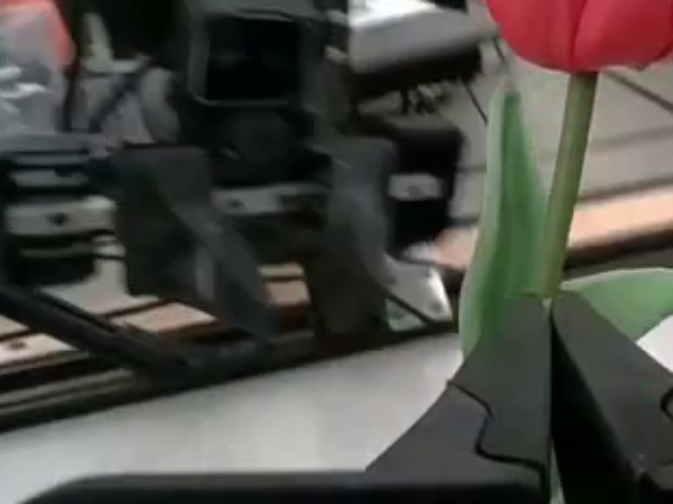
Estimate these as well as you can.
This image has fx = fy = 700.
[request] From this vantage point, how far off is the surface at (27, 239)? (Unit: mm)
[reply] 279 mm
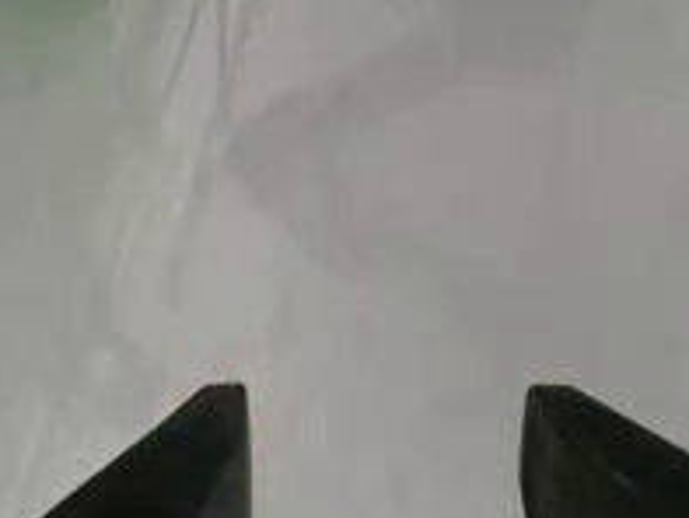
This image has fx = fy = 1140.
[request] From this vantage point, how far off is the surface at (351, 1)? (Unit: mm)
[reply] 479 mm
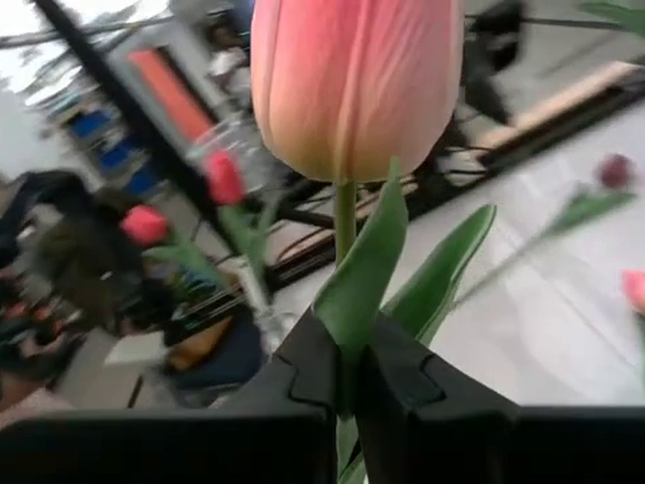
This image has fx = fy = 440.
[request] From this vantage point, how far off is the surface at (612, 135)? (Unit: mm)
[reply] 705 mm
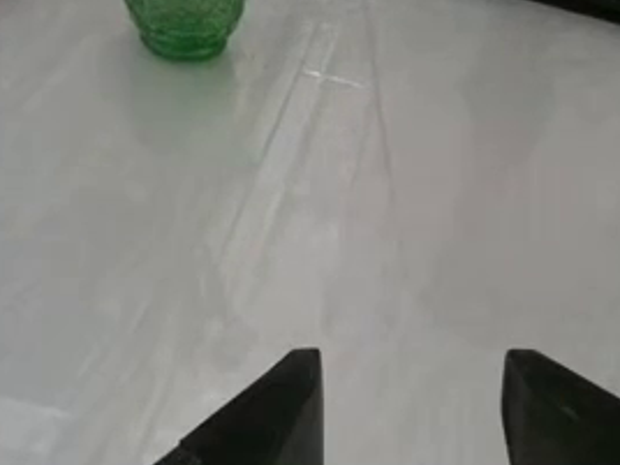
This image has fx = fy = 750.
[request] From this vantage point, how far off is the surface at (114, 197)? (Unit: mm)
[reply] 384 mm
